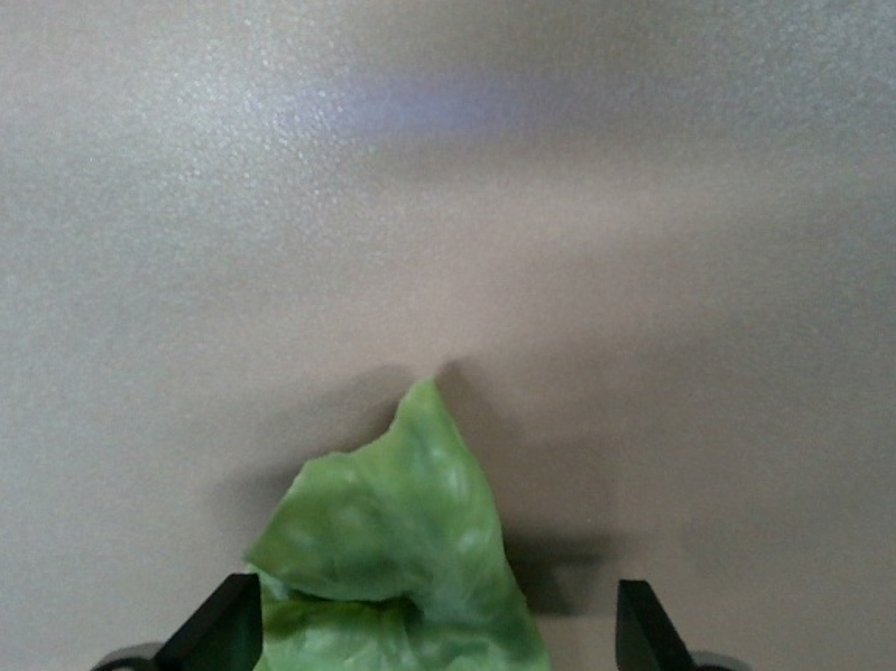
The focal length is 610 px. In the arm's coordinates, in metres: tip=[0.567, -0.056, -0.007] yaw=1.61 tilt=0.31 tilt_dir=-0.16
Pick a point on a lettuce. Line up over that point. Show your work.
Lettuce: at (398, 607)
Spot straight below the gripper: (440, 608)
Gap right in the picture ≈ -0.009 m
Gap up in the picture ≈ 0.011 m
Picture right, in the arm's axes = (cos(yaw), sin(yaw)) = (cos(1.61), sin(1.61)) = (-0.039, 0.999)
Picture up, in the arm's axes = (-sin(yaw), cos(yaw)) = (-0.999, -0.039)
Move = gap right × picture right + gap up × picture up = -0.009 × (-0.039, 0.999) + 0.011 × (-0.999, -0.039) = (-0.011, -0.009) m
Goal = tip + move = (0.567, -0.056) + (-0.011, -0.009) = (0.556, -0.065) m
Distance to move = √((-0.011)² + (-0.009)²) = 0.014 m
Lined up before moving (within 0.02 m)? 0.014 < 0.02, so yes
